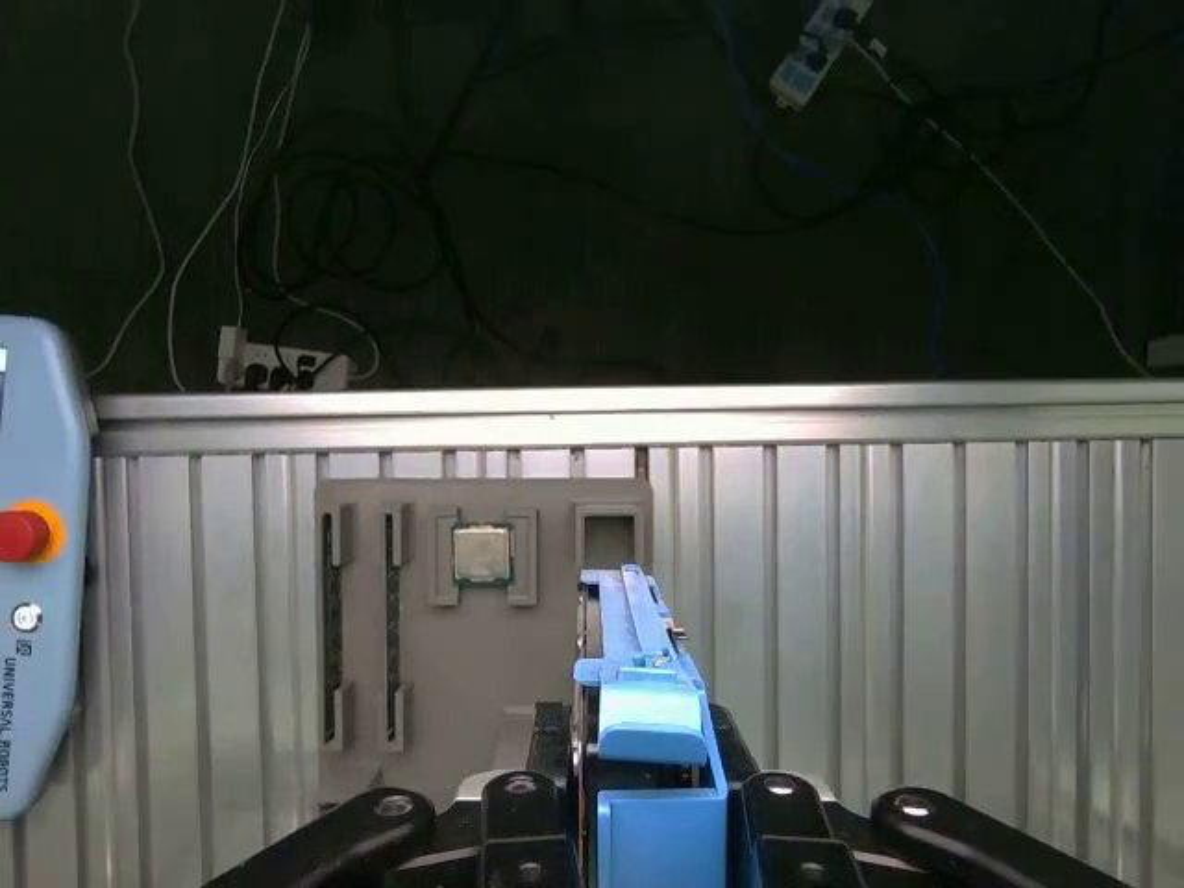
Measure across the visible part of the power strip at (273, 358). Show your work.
True size ≈ 22.2 cm
Edges: (219, 358), (348, 358)
Size in the image = 348 - 219 = 129 px
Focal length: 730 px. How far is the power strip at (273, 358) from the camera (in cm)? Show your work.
Depth = focal length · true size / size in the image = 730 · 22.2 / 129 = 125.6 cm
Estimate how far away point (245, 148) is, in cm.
127.6
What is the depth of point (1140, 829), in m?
0.459
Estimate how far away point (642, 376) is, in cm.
127.2
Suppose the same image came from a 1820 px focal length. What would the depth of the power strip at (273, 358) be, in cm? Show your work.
Depth = focal length · true size / size in the image = 1820 · 22.2 / 129 = 313.2 cm
